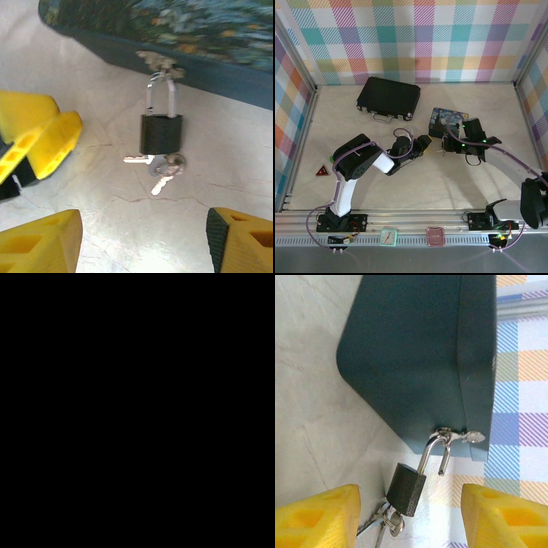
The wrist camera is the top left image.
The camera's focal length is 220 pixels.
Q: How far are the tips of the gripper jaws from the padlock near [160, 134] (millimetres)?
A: approx. 77 millimetres
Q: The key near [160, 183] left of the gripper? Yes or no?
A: no
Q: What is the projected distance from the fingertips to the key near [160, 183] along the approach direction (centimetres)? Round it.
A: approx. 8 centimetres
